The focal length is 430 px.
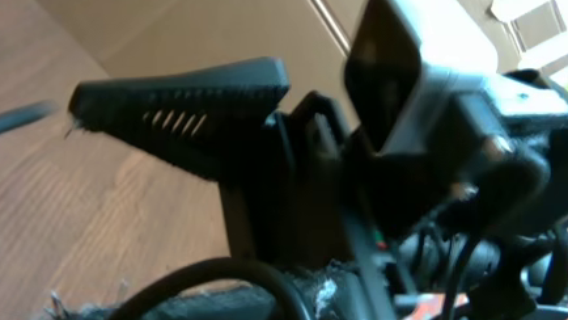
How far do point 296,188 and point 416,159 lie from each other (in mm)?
54

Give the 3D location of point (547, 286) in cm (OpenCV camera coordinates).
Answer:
(14.4, 6.9, 22.0)

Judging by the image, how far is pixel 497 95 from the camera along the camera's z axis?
113 millimetres

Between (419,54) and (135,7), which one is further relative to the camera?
(135,7)

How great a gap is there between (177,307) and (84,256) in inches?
22.03

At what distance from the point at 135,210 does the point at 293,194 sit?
63.8 cm

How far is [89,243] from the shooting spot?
24.64 inches

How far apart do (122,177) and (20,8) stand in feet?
1.150

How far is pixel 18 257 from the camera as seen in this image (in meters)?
0.525

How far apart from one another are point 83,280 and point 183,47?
493 mm

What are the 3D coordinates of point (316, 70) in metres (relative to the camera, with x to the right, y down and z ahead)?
(0.070, -0.190, 0.907)

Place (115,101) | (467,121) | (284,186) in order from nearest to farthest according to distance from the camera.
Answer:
(467,121)
(115,101)
(284,186)

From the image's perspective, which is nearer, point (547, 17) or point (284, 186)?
point (284, 186)

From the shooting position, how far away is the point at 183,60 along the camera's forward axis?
0.896 meters

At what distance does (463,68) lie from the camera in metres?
0.108

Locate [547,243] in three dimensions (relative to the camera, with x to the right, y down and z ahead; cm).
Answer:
(13.7, 4.3, 21.0)

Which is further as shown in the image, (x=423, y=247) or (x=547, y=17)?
(x=547, y=17)

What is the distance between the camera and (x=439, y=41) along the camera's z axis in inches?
4.37

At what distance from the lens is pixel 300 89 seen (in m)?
0.928

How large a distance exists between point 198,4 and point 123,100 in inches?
29.46

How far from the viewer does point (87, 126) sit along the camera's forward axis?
15.6 cm

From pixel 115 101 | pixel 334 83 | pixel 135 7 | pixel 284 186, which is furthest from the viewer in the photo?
pixel 334 83

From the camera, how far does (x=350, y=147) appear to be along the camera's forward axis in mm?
170
